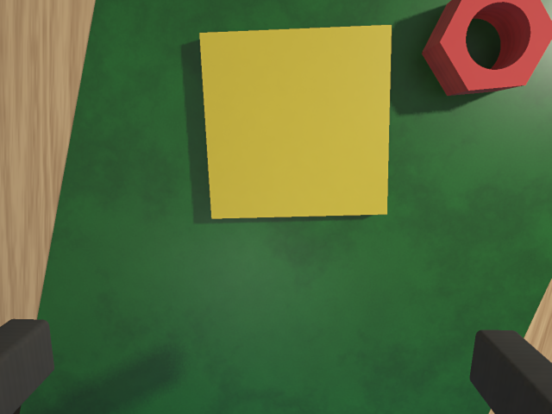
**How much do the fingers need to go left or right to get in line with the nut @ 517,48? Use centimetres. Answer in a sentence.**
The left/right displacement of the nut @ 517,48 relative to the tool tip is 10.1 cm to the right.

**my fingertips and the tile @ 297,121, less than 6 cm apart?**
No.

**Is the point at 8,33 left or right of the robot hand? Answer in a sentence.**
Measured against the claw, the point at 8,33 lies left.

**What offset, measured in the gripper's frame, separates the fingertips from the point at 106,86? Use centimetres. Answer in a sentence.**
From the current fingertip position, the point at 106,86 is reached by moving 7.6 cm to the left, 7.5 cm up and 9.2 cm forward.

